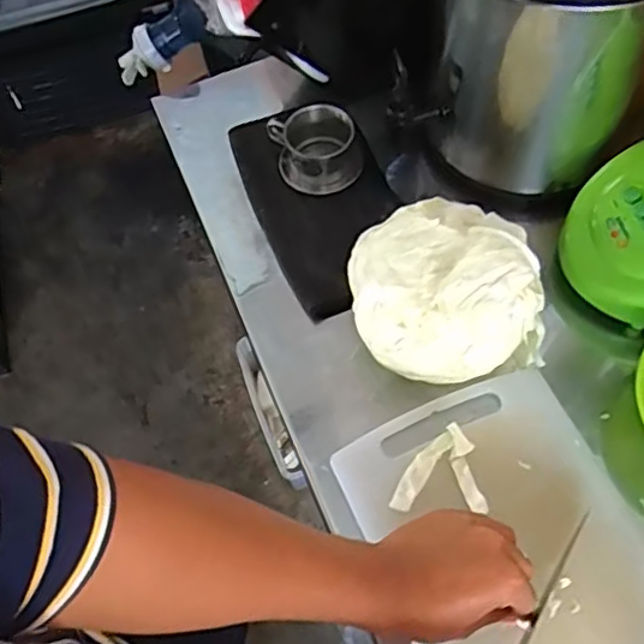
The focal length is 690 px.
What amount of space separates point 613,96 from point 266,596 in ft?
1.701

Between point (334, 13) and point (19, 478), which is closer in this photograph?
point (19, 478)

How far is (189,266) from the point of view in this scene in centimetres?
164.7

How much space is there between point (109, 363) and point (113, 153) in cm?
64.3

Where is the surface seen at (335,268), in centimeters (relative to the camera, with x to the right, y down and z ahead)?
(1.4, -5.4, 69.3)

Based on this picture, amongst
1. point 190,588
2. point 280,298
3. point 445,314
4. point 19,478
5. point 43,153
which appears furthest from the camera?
point 43,153

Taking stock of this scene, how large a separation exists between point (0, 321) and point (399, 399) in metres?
1.300

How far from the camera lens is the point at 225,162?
2.621 ft

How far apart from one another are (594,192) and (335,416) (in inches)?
12.80

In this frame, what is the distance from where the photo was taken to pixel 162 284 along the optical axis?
1.631 m

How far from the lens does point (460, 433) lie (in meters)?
0.603

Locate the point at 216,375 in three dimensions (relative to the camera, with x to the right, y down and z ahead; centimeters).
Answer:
(-22.9, 11.6, 150.2)

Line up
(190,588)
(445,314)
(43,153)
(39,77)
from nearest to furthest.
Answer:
1. (190,588)
2. (445,314)
3. (39,77)
4. (43,153)

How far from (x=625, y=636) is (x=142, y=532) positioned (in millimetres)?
393

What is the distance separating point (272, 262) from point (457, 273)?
20.7 cm

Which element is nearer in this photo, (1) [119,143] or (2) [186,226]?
(2) [186,226]

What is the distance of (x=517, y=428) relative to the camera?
0.614m

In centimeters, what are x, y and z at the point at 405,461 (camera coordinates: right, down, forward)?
(7.2, 12.1, 60.2)

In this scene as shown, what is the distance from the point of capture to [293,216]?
28.97 inches

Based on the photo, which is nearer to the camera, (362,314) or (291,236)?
(362,314)

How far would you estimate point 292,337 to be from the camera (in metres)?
0.684

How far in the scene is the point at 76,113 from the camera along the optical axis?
1761 mm

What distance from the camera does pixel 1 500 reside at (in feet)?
0.941
